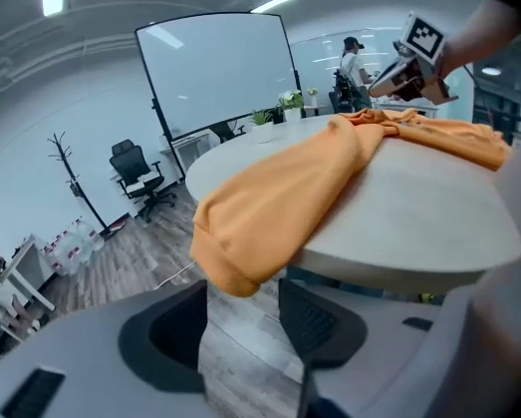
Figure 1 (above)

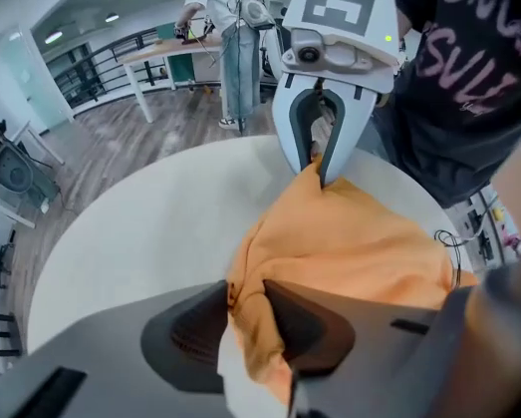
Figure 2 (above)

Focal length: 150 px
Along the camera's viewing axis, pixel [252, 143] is 21.7 centimeters out.
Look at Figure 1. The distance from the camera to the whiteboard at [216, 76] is 84.1 centimeters.
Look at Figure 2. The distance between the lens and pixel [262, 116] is 152.8 centimeters.
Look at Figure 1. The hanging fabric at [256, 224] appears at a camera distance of 11.3 centimeters.
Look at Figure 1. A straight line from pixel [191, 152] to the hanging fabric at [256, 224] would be 340.2 centimeters long.
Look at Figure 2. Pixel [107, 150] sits 109.0 centimeters from the camera.
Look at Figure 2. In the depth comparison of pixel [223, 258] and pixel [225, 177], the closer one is pixel [223, 258].
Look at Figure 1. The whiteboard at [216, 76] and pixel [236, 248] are 126.2 centimeters apart.
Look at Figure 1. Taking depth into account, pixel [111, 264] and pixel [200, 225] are 201.0 centimeters apart.
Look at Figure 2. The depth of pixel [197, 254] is 14.1 centimeters.
